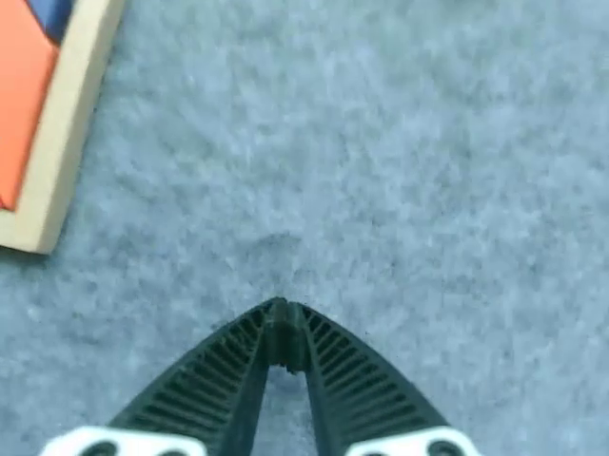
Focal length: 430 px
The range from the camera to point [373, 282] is 13.0 cm.
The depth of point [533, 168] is 13.2 cm.
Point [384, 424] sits 8.2 cm from the camera.
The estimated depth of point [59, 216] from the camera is 13.1 cm.
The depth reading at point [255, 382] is 10.0 cm.
